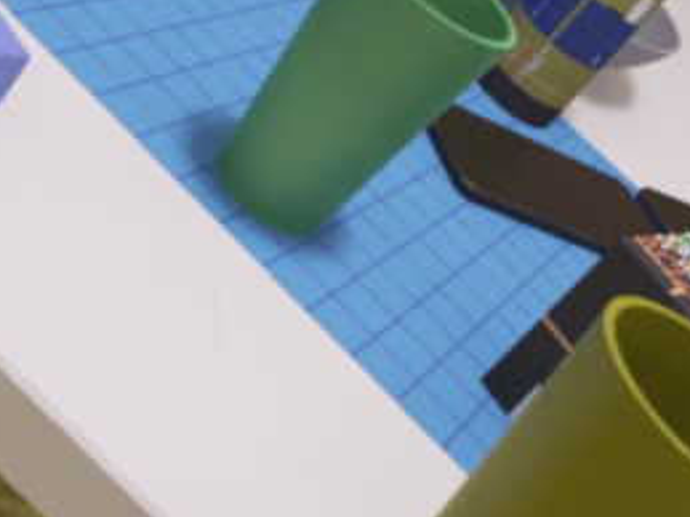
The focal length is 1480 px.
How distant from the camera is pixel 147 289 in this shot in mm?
450

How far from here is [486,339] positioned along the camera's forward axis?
56.5 cm

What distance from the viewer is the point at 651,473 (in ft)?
1.141

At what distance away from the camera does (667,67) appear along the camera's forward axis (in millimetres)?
1027

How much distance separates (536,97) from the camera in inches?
29.63

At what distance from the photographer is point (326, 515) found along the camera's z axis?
1.401ft

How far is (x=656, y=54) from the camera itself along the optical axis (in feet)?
2.743
